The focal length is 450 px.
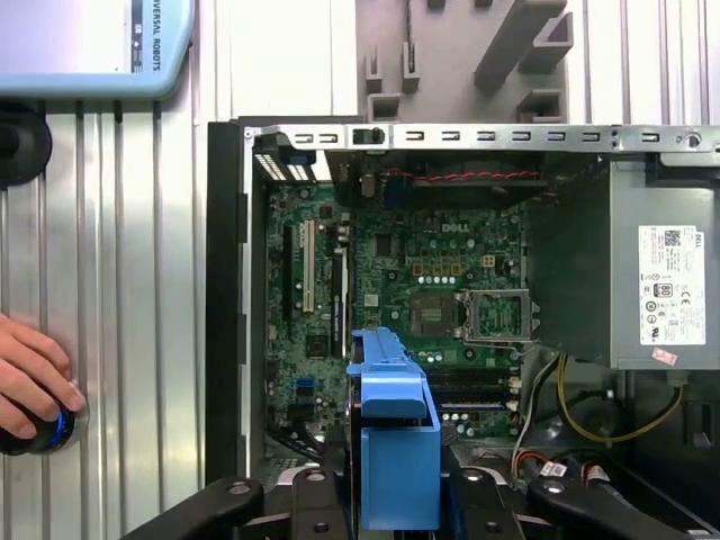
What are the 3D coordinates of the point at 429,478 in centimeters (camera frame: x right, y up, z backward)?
(1.9, -5.5, -12.0)

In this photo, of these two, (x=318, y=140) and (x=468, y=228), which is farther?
(x=468, y=228)

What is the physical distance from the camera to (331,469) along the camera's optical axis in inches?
4.62

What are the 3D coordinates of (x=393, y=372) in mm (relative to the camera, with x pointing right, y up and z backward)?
(11, -30, -137)

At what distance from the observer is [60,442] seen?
1.385 feet

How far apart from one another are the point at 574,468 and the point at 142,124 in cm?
52.0

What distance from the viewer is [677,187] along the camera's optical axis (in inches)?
11.33

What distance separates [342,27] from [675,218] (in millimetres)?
352

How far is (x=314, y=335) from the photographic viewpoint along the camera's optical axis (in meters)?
0.43

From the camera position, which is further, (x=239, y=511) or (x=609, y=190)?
(x=609, y=190)

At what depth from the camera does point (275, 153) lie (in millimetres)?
321

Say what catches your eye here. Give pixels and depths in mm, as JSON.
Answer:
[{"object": "slatted table", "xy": [125, 281], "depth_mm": 451}, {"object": "motherboard", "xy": [416, 281], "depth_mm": 429}, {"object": "power supply", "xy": [665, 281], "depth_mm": 286}]

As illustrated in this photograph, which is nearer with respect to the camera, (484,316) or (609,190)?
(609,190)

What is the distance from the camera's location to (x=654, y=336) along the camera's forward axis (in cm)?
28.6

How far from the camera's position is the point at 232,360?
27.3 cm

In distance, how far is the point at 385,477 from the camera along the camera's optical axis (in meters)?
0.12

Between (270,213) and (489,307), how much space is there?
0.23 meters

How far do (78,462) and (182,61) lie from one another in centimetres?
42.3
